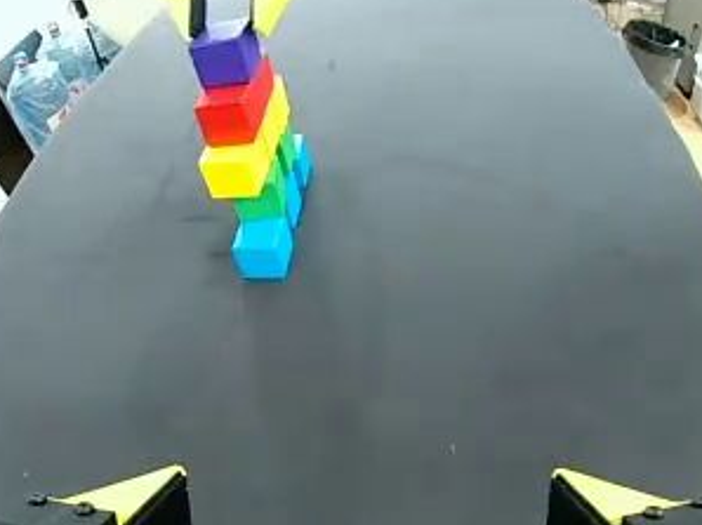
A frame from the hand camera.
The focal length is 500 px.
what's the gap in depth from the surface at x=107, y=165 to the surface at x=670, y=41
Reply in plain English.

In this image, the surface at x=670, y=41 is behind the surface at x=107, y=165 by roughly 122.3 cm.

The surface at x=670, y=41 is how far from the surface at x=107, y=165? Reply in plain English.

From the surface at x=107, y=165 to the surface at x=670, y=41 it is 220.8 cm.

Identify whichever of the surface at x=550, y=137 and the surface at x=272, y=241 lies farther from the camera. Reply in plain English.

From the camera's viewpoint, the farther of the surface at x=550, y=137 and the surface at x=272, y=241 is the surface at x=550, y=137.

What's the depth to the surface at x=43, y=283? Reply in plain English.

The camera is separated from the surface at x=43, y=283 by 36.0 cm.

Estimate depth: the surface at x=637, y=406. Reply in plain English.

In camera coordinates, the surface at x=637, y=406 has a depth of 23.9 cm.

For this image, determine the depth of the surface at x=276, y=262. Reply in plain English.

Seen from the camera, the surface at x=276, y=262 lies at a depth of 31.7 cm.

